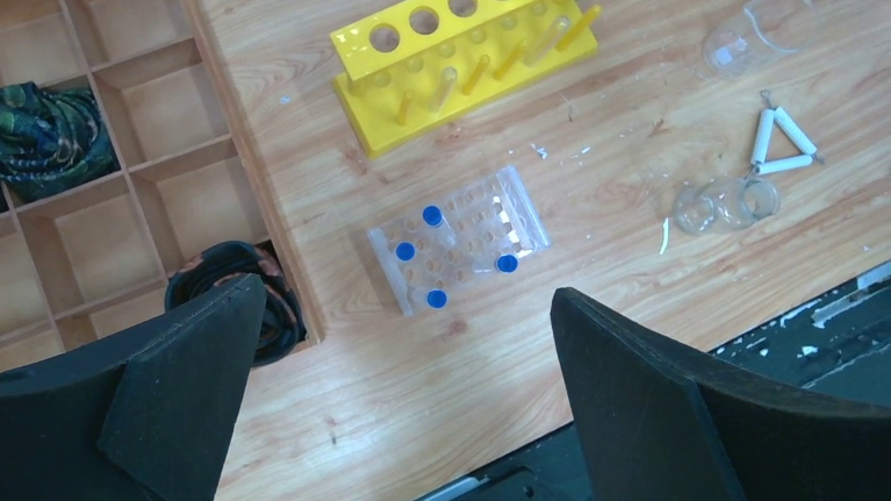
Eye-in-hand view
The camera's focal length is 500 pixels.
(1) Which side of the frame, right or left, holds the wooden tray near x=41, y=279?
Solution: left
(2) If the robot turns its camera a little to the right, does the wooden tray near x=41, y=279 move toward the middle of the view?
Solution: no
